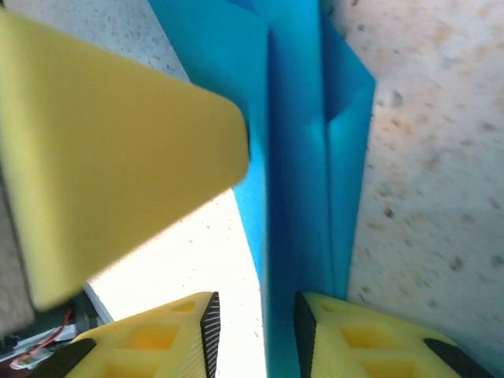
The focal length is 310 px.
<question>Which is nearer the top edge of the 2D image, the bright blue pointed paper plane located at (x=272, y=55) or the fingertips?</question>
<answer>The bright blue pointed paper plane located at (x=272, y=55).</answer>
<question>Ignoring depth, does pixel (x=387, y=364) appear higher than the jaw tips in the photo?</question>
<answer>No.</answer>
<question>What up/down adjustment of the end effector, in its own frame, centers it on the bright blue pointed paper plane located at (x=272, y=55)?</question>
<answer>6.9 cm up.</answer>
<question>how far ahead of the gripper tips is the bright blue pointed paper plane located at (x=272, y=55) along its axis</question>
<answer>2.3 cm.</answer>
